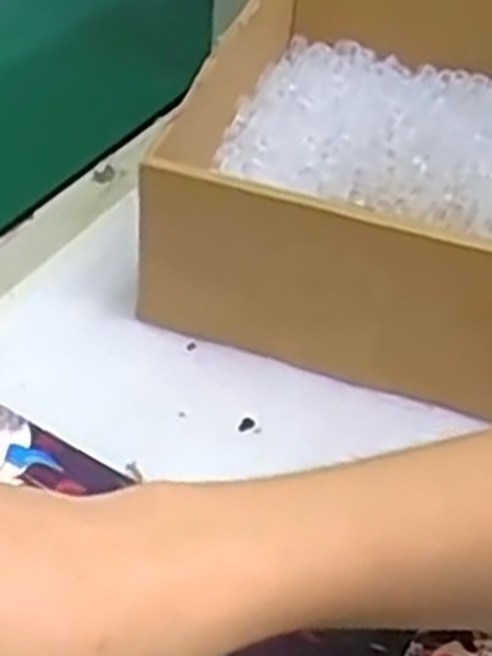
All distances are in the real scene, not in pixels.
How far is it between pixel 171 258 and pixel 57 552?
0.648 feet

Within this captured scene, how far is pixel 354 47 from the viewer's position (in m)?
0.530

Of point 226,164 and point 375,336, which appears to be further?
point 226,164

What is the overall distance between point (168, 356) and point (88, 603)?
207mm

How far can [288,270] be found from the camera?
0.380 metres

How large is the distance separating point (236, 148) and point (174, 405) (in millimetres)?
135

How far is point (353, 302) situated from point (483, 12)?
0.196 metres

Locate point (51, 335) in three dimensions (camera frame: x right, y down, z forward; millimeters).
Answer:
(-73, 3, 405)

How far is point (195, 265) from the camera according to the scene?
391 mm

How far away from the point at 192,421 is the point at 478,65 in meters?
0.258

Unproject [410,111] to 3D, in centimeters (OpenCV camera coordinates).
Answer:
(7.3, -9.6, 50.8)

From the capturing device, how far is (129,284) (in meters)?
0.421

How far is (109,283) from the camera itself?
423 millimetres

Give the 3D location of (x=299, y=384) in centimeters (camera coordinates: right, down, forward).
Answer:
(2.0, 2.1, 40.5)

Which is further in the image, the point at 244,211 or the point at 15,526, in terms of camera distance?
the point at 244,211

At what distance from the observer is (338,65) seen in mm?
525

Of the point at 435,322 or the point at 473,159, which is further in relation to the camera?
the point at 473,159

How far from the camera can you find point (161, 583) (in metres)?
0.216

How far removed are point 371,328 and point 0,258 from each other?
164mm

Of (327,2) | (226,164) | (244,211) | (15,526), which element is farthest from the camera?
(327,2)

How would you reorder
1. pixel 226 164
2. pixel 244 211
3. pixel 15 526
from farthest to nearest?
pixel 226 164 → pixel 244 211 → pixel 15 526

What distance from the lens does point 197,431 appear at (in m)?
0.383

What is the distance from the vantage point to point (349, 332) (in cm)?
39.1
